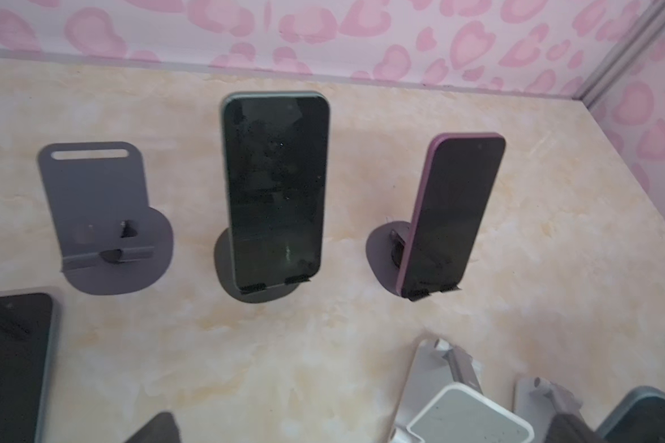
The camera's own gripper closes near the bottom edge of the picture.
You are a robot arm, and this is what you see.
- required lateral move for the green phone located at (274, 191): left
